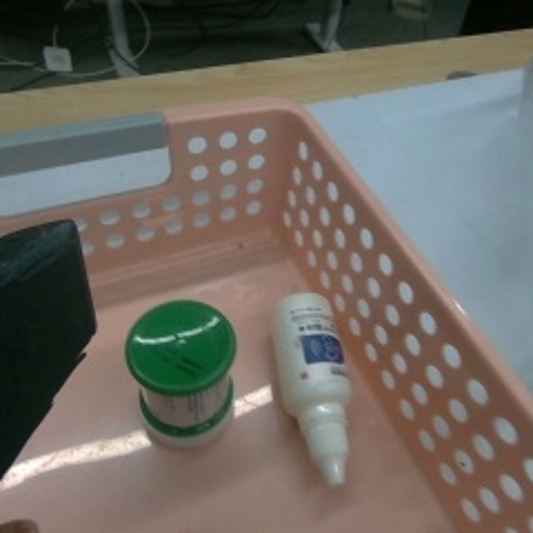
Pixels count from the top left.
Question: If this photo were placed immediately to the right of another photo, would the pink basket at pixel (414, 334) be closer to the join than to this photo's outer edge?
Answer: no

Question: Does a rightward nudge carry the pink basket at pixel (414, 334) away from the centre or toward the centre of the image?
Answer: away from the centre

